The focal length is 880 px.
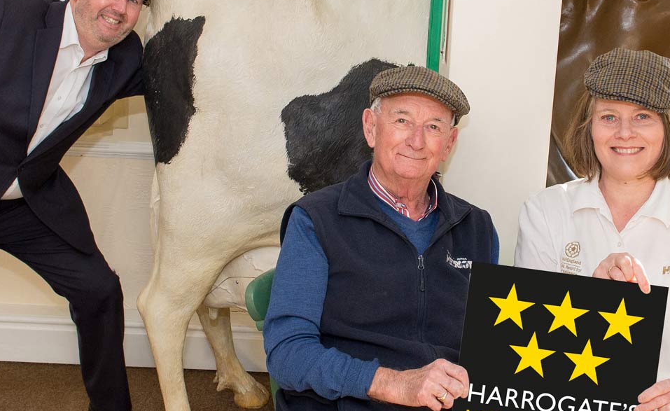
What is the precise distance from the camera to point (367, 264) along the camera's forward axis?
63.0 inches

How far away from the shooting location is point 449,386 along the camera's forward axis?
1374 millimetres

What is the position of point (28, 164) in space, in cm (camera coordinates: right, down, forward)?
(-82, -11, 248)

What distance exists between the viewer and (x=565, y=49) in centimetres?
233

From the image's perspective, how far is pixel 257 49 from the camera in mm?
2448

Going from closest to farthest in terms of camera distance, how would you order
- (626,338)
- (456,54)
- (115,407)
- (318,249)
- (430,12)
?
(626,338)
(318,249)
(456,54)
(430,12)
(115,407)

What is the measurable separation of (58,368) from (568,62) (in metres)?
2.28

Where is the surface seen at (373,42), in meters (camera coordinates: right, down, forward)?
(0.11, -0.46, 2.50)

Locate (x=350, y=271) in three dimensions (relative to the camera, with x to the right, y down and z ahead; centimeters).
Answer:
(3, 12, 160)

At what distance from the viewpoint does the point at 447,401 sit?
4.53ft

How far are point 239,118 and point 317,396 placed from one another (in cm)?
106

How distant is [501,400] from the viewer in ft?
4.52

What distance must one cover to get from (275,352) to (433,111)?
0.53 meters

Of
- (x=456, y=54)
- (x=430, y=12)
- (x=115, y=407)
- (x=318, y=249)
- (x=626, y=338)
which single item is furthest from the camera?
(x=115, y=407)

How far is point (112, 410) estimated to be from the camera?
2.89 m

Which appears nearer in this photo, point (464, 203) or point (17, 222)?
point (464, 203)

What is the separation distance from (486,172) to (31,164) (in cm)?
126

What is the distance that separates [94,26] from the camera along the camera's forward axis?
7.67 ft

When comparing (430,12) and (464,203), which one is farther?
(430,12)

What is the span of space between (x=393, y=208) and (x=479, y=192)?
1.45ft

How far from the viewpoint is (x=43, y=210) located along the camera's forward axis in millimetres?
2575

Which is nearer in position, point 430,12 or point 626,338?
point 626,338

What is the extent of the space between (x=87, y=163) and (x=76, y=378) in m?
0.80
